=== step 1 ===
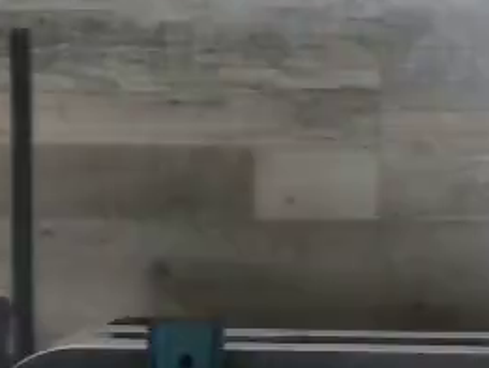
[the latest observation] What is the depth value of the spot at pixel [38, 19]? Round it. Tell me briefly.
99 centimetres, roughly.
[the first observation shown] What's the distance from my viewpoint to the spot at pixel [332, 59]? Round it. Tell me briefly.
97 centimetres, roughly.
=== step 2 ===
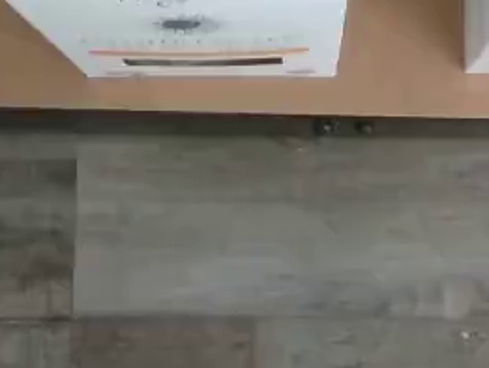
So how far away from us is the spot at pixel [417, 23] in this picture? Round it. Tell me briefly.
Roughly 53 centimetres.
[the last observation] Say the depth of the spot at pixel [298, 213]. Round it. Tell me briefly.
Approximately 60 centimetres.
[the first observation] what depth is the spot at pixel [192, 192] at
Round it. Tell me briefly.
About 98 centimetres from the camera.
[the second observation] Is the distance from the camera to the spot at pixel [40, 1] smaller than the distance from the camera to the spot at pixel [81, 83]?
yes
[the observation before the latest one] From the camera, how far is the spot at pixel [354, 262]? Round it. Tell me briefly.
Approximately 97 centimetres.
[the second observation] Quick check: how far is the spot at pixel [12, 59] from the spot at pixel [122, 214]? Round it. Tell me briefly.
I'd say 11 centimetres.
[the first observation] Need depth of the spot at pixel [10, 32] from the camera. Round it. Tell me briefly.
Close to 99 centimetres.
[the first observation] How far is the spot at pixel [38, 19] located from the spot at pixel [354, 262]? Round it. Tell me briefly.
Close to 35 centimetres.
